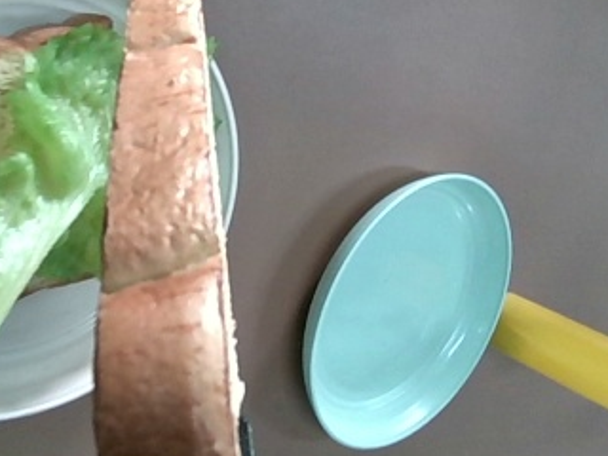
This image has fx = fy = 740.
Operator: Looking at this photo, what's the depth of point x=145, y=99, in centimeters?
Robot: Point x=145, y=99 has a depth from the camera of 13.2 cm.
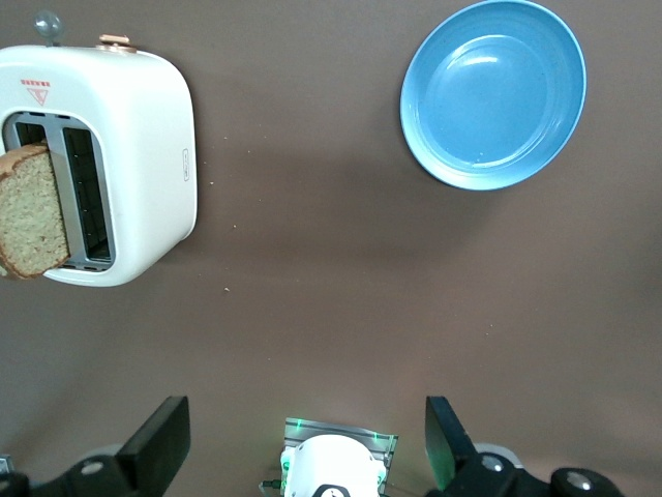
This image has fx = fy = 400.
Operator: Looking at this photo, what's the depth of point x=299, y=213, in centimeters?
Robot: Point x=299, y=213 has a depth from the camera of 53.4 cm.
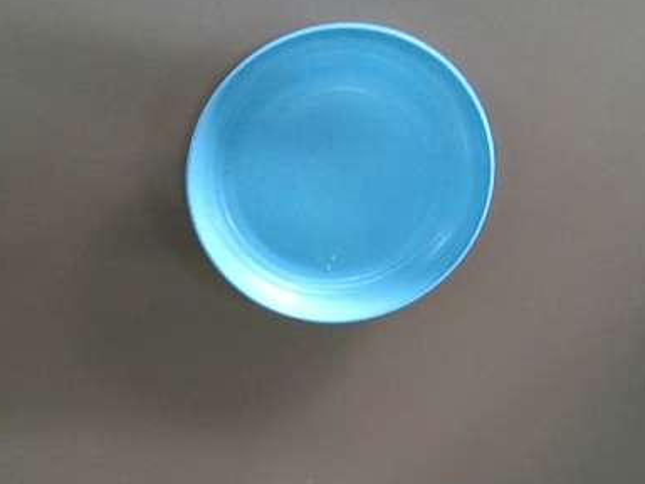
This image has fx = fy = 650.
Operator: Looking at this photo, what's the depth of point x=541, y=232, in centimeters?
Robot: Point x=541, y=232 has a depth from the camera of 48.2 cm.
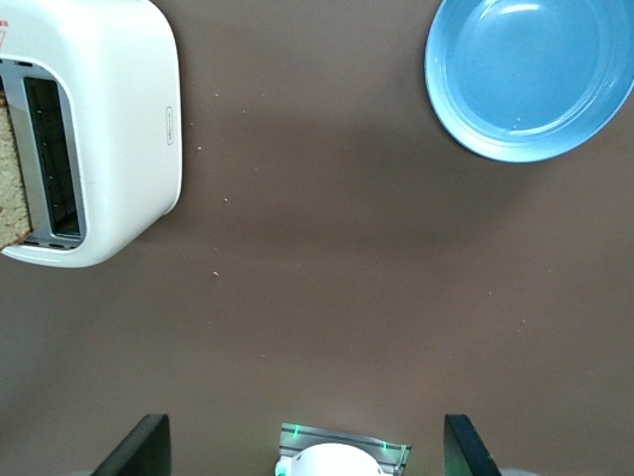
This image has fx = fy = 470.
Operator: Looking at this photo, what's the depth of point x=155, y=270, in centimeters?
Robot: Point x=155, y=270 has a depth from the camera of 59.8 cm.
